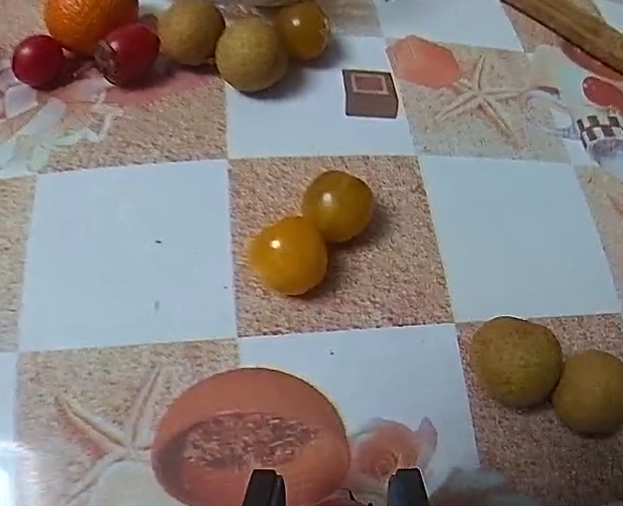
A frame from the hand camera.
what is distance of the point at 232,503 to the camera
Use millimeters. Use a full sentence.
The point at 232,503 appears at a camera distance of 141 mm.

What is the Euclidean distance between the point at 232,503 and the point at 350,335? Use millimeters. Use a full sentence.
The 3D distance between the point at 232,503 and the point at 350,335 comes to 59 mm.

Which is the more distant of the point at 354,6 and the point at 350,335? Use a full sentence.
Checking the point at 354,6 against the point at 350,335, the farther from the camera turns out to be the point at 354,6.

what is distance between the point at 354,6 and the point at 525,483
Use millimeters. Use a full sentence.
The Euclidean distance from the point at 354,6 to the point at 525,483 measures 202 mm.

Give me the depth of the point at 361,287. Use millimeters. Use a full sentence.
Looking through the camera, the point at 361,287 is about 175 mm away.

